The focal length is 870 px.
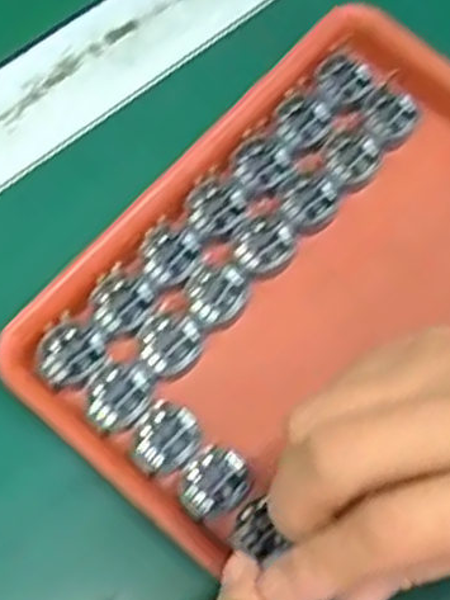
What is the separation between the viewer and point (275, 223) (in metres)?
0.380

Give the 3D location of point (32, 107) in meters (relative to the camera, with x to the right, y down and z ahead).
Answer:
(-0.089, -0.089, 0.403)

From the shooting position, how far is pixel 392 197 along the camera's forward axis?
1.295 feet

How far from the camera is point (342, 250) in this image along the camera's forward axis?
15.16 inches

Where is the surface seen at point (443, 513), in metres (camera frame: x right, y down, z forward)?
(0.055, 0.054, 0.219)

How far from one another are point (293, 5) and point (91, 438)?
12.42 inches

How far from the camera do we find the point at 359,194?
39.0 cm

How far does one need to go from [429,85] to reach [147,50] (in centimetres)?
13.2

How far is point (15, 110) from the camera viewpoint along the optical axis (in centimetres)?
40.3

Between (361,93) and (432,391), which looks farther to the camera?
(361,93)

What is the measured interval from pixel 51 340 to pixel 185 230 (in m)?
0.074

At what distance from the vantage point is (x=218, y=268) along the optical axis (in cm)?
37.2

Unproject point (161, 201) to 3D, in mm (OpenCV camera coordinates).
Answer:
(-27, -42, 373)

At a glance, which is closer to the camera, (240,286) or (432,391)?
(432,391)

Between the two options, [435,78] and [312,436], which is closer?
[312,436]

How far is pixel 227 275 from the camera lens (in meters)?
0.371

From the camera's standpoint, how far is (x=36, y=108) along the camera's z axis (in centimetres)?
40.3

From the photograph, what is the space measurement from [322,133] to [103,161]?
0.391 feet

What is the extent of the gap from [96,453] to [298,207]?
0.454ft

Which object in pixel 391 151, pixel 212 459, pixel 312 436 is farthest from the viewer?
pixel 391 151

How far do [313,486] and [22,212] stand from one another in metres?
0.256

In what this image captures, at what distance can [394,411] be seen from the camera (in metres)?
0.234

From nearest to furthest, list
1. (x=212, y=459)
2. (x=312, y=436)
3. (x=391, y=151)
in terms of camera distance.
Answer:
(x=312, y=436), (x=212, y=459), (x=391, y=151)
